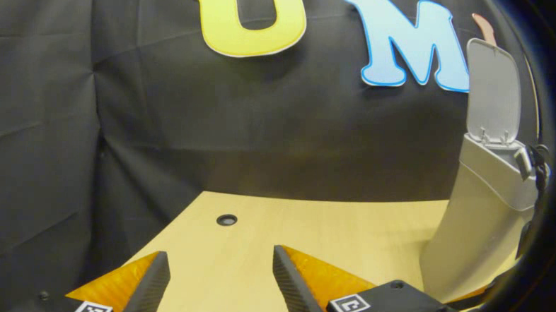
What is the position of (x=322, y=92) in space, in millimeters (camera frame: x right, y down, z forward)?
(110, -166, 510)

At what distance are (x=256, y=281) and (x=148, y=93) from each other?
0.64 metres

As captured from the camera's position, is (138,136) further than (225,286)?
Yes

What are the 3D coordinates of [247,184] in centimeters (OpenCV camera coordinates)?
(-8.1, 8.8, 60.1)

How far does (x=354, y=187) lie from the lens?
1.859 ft

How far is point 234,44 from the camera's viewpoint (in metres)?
0.50

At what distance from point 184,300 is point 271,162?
42.3cm

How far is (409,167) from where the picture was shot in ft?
1.72

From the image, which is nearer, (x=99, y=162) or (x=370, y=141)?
(x=370, y=141)

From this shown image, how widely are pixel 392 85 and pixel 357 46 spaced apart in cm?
13.0

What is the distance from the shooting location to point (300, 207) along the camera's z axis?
0.68 m

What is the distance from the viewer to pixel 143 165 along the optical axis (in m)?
0.63

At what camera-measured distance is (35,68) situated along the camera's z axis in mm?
343

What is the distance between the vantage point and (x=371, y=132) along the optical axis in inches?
20.46

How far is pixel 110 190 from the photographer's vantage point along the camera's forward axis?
68.0 centimetres

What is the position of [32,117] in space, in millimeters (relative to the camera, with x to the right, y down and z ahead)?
(-722, -137, 366)

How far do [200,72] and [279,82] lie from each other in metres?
0.21

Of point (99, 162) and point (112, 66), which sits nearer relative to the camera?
point (112, 66)

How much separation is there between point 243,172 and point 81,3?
0.99m

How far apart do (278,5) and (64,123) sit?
0.79 meters

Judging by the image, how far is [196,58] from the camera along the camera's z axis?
52.2 centimetres
